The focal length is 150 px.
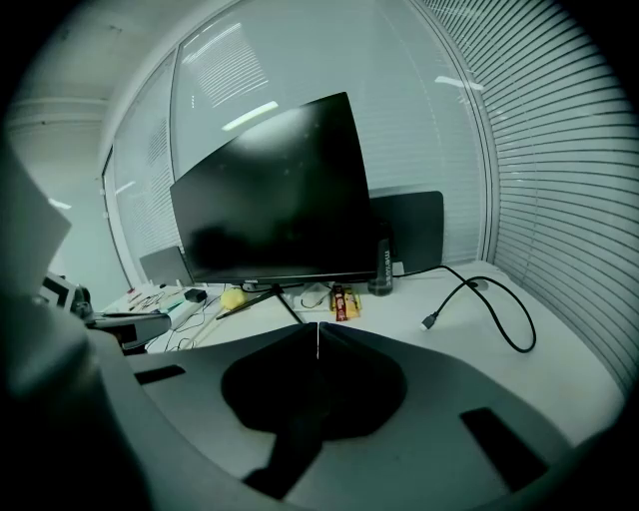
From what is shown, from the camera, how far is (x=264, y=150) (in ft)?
0.83

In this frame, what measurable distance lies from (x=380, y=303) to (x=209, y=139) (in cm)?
81.8

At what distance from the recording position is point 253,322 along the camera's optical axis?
36.6cm

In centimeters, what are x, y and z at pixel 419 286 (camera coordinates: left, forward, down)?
(-27.7, 37.2, 9.4)

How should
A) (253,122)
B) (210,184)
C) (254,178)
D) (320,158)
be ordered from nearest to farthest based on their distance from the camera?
1. (320,158)
2. (254,178)
3. (210,184)
4. (253,122)

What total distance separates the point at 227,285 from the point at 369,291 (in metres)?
0.57

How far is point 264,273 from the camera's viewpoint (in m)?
0.35

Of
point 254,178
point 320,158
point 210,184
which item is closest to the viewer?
point 320,158

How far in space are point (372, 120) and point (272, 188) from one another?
0.36 meters

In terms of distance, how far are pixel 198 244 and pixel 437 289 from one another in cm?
70.0

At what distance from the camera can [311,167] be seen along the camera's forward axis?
24.5 centimetres

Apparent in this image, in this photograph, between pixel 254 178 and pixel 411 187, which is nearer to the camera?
pixel 254 178

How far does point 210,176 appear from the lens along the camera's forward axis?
30.1cm

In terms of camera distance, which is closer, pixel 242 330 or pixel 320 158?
pixel 320 158

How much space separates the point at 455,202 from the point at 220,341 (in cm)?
78.1

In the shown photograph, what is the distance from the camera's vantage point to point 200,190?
12.69 inches

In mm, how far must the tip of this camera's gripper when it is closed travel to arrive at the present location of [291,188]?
242

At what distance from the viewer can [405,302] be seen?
33.3 cm

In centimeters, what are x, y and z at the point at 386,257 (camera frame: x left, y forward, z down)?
(-15.7, 34.0, 1.1)

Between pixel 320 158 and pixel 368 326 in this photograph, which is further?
pixel 368 326

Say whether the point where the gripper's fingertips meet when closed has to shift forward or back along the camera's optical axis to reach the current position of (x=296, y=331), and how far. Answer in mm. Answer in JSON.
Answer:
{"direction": "back", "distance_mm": 23}

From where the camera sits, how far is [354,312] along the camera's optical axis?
1.065ft

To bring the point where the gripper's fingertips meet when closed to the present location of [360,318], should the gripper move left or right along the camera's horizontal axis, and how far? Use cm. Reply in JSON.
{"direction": "right", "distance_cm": 9.9}

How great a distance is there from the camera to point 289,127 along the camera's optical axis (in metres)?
0.23

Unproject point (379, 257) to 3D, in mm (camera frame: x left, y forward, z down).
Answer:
(-139, 342, 11)

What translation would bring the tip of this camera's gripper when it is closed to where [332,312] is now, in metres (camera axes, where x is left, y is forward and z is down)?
(-0.037, 0.252, 0.095)

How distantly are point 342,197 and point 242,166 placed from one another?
22.6 cm
